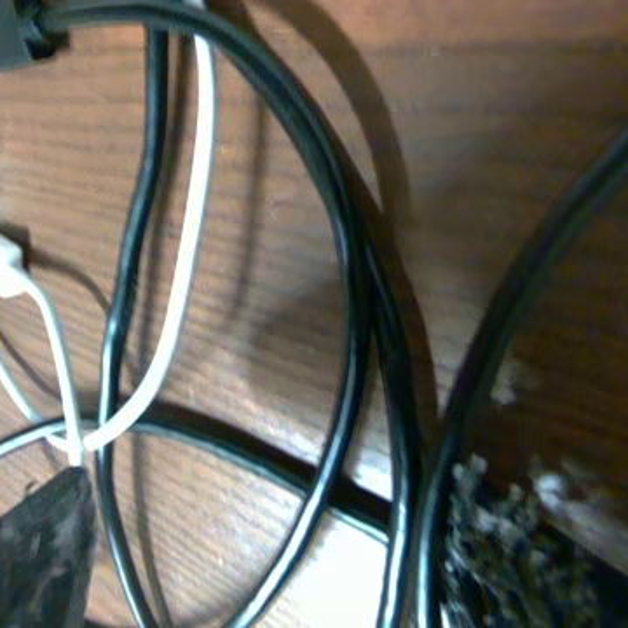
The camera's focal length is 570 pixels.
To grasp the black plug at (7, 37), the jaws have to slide left.
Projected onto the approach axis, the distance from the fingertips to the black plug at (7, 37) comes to 62 millimetres.
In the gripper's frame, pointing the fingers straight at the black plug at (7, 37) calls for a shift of 54 millimetres to the left and 75 millimetres up.
